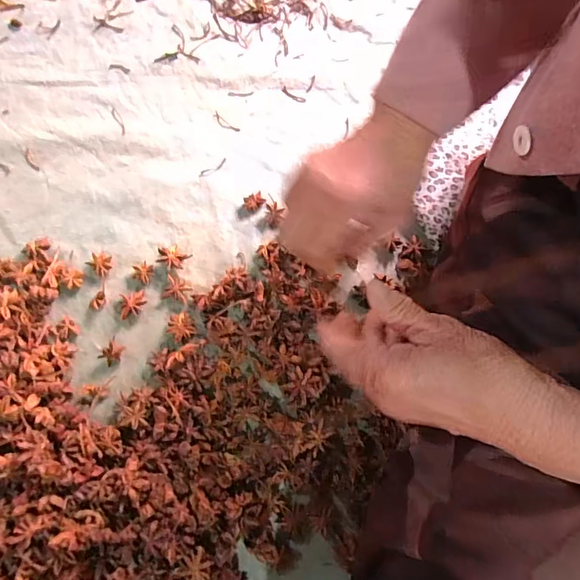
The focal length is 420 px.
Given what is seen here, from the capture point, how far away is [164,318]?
0.408 metres

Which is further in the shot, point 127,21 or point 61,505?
point 127,21

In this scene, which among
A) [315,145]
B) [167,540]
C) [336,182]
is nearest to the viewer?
[336,182]

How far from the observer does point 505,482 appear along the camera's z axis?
25.3 centimetres

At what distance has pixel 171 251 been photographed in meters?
0.420

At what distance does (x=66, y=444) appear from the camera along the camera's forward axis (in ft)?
1.153

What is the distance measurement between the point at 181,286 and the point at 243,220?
3.68 inches

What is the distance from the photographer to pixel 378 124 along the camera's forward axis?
0.933 ft

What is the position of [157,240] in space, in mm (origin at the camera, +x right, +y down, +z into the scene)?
(-135, -50, 426)

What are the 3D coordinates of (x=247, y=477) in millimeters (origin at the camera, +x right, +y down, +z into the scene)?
(-36, 161, 361)

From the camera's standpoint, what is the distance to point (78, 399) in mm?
385

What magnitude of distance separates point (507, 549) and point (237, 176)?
1.255 feet

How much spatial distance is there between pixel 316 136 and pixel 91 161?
9.57 inches

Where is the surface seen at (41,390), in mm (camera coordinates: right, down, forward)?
(-221, 90, 374)

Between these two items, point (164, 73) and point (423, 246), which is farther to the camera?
point (164, 73)

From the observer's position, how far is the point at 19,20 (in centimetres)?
48.6

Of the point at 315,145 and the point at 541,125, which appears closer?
the point at 541,125

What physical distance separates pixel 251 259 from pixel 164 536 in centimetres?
25.1

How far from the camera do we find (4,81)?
0.465 m

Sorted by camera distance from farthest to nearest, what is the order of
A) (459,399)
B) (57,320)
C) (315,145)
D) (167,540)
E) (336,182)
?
(315,145) → (57,320) → (167,540) → (336,182) → (459,399)

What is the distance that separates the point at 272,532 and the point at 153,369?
0.177 metres

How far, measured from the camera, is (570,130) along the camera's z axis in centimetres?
21.8

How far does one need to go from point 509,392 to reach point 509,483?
68 millimetres
